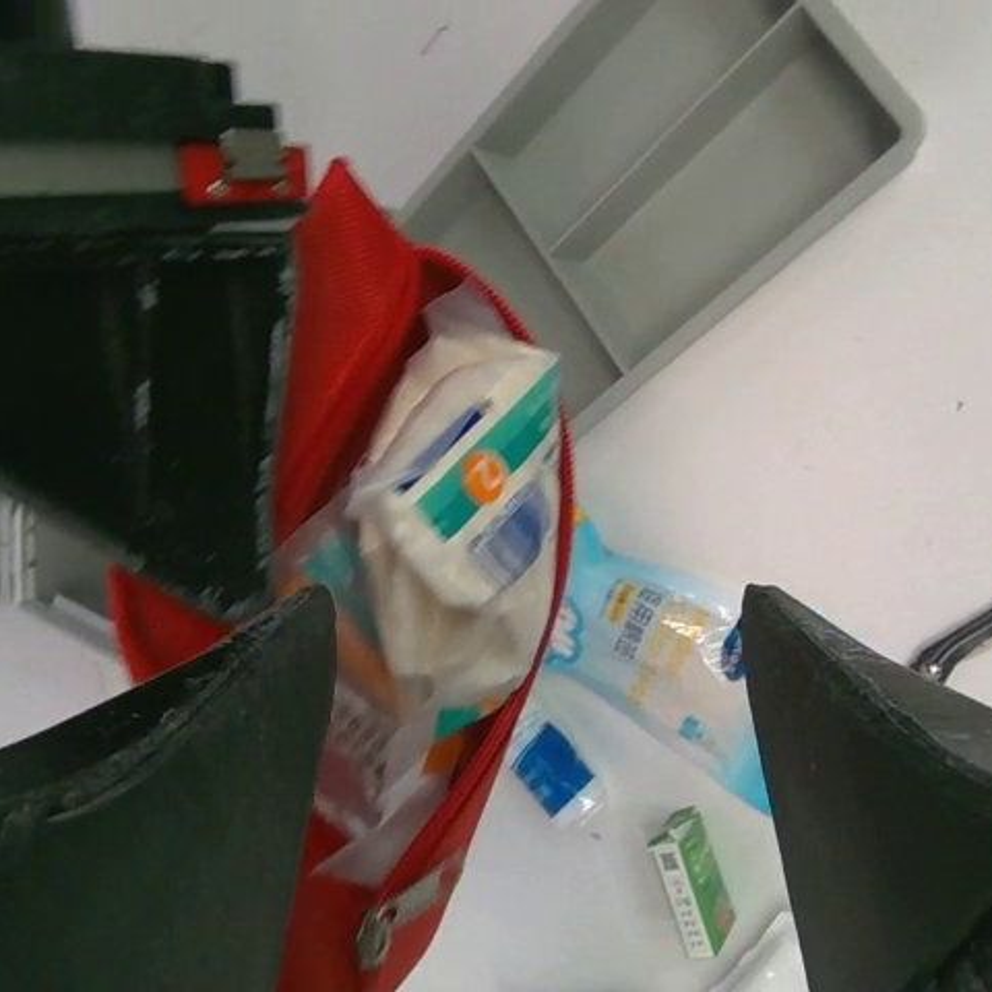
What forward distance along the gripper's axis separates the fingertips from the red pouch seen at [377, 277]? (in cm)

6.6 centimeters.

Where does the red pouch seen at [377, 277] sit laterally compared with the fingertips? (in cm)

Roughly 3.2 centimeters left for the red pouch seen at [377, 277].

